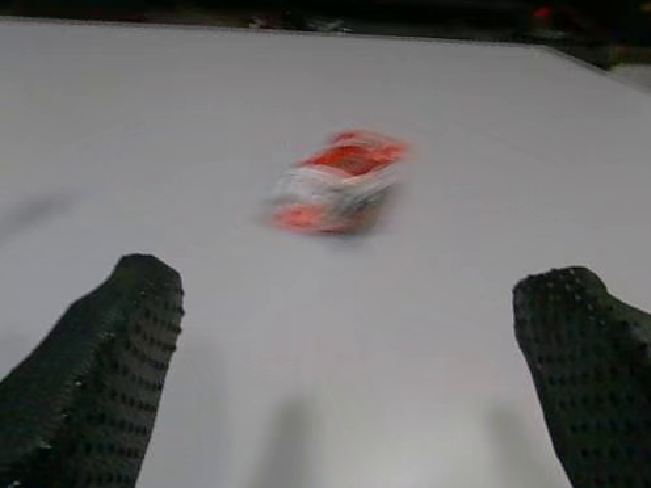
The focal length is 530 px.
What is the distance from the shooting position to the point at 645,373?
6.9cm

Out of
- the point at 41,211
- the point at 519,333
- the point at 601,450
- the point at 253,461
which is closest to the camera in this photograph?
the point at 601,450

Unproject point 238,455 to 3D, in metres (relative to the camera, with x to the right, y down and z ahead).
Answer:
(-0.028, 0.069, 0.172)

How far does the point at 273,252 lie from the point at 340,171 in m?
0.097

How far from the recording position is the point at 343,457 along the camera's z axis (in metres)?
0.177

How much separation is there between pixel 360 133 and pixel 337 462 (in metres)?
0.290

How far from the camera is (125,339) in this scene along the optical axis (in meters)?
0.074

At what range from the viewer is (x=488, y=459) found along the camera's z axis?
0.597ft

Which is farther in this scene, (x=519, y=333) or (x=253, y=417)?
(x=253, y=417)

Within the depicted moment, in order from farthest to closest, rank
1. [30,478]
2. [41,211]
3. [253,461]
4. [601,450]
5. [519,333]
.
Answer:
[41,211] → [253,461] → [519,333] → [601,450] → [30,478]

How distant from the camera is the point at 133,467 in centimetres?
7.6

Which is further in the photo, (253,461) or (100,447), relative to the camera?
(253,461)

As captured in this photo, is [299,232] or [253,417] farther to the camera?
[299,232]

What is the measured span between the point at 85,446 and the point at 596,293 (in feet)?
0.250

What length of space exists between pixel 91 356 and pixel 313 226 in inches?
9.09

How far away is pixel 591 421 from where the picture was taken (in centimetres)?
8.0

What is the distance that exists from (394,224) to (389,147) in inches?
4.17

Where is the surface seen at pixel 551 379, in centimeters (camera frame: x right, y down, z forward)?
(3.9, 2.3, 9.2)

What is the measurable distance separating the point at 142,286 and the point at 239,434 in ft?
0.370

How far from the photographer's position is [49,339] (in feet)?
0.229

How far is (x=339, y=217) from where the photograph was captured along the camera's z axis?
0.301 metres

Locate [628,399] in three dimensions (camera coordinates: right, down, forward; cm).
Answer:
(4.0, 2.1, 7.2)

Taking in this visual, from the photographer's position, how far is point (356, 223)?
0.978 feet
